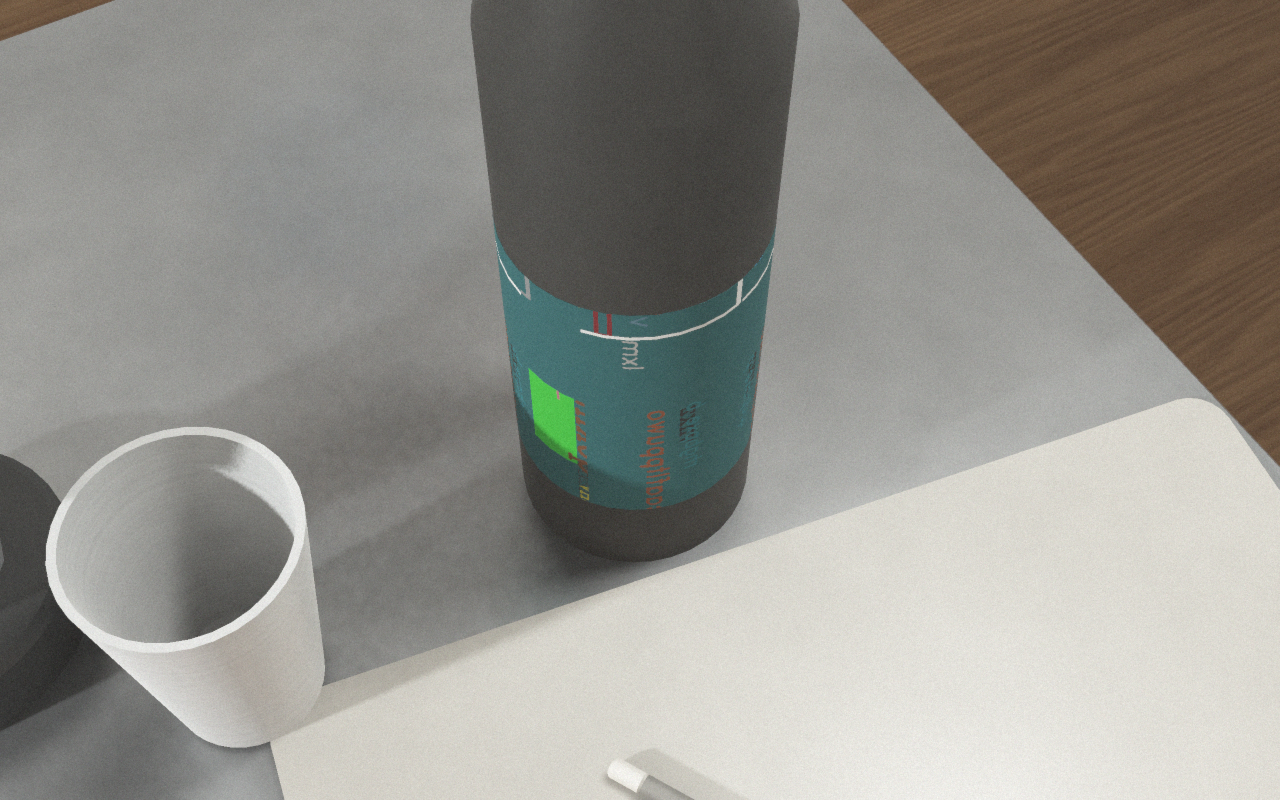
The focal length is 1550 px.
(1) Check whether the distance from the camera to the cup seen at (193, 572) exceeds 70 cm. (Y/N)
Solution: N
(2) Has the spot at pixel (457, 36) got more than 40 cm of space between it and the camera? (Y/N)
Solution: Y
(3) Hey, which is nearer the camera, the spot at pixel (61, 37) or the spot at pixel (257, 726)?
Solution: the spot at pixel (257, 726)
